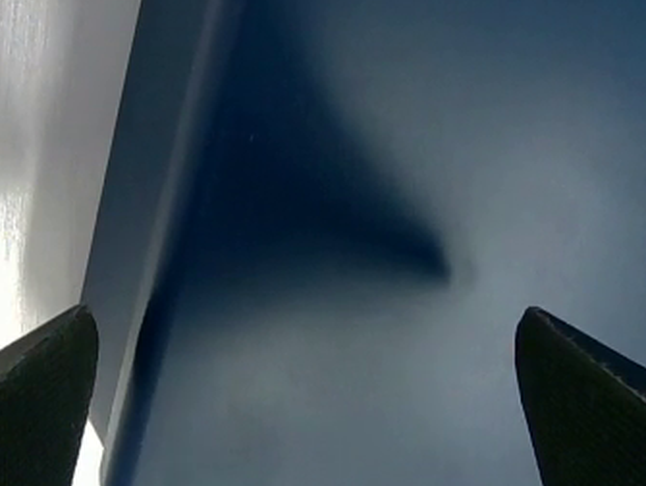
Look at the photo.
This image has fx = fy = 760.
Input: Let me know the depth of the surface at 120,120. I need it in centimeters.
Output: 17.7 cm
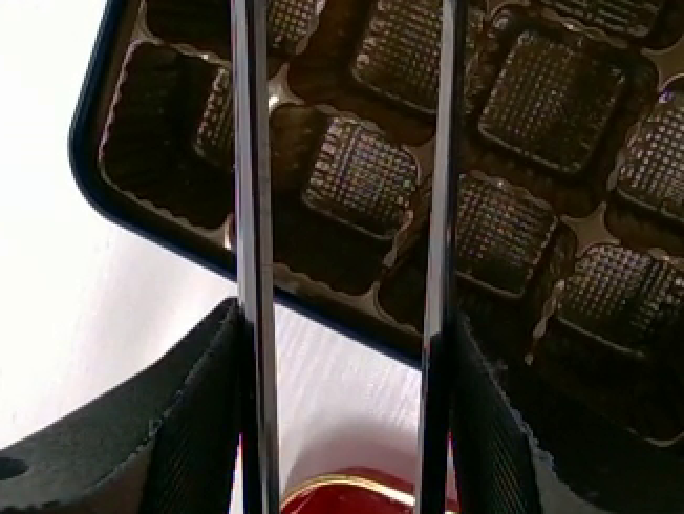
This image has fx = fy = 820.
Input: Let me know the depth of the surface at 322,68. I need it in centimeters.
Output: 22.0 cm
